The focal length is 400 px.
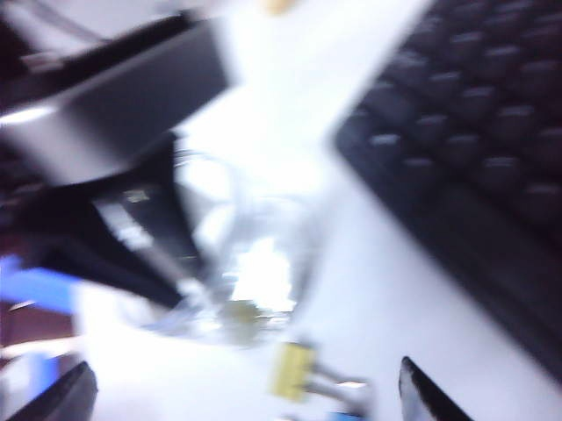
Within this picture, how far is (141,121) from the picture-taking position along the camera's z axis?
0.107 m

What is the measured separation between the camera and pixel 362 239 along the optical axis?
8.33 inches

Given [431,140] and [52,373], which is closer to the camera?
[431,140]

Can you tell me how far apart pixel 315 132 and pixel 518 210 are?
14.2 centimetres

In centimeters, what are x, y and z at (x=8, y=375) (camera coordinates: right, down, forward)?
(-33.7, 20.2, 48.2)

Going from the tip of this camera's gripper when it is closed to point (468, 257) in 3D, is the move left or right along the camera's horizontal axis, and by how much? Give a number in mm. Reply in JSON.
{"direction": "right", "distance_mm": 81}

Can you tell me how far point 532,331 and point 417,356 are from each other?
0.163ft

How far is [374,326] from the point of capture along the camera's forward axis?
7.46 inches

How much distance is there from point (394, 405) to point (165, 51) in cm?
16.1

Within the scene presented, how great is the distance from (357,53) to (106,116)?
208 millimetres

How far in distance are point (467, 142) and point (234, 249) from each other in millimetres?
160

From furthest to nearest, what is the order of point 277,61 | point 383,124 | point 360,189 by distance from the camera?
point 277,61, point 360,189, point 383,124

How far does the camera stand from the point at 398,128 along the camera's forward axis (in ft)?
0.640

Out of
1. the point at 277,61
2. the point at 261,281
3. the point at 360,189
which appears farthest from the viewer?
the point at 277,61

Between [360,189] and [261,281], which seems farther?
[261,281]

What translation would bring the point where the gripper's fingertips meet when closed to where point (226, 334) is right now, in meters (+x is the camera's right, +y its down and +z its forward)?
(-0.027, 0.038, 0.143)

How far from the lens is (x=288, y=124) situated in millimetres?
283

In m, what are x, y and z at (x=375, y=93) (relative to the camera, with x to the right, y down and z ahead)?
(0.047, -0.061, 0.212)

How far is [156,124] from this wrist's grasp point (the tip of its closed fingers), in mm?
68

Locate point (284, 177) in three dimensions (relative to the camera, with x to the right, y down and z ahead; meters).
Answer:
(-0.001, -0.021, 0.266)

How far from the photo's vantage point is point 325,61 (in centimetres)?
28.4

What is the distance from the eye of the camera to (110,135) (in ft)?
0.331

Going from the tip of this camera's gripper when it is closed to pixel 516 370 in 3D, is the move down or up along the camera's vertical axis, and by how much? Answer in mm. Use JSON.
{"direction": "down", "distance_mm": 23}

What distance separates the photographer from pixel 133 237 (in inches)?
7.03

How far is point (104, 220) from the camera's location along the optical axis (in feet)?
0.537

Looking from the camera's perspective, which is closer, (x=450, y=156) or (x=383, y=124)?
(x=450, y=156)
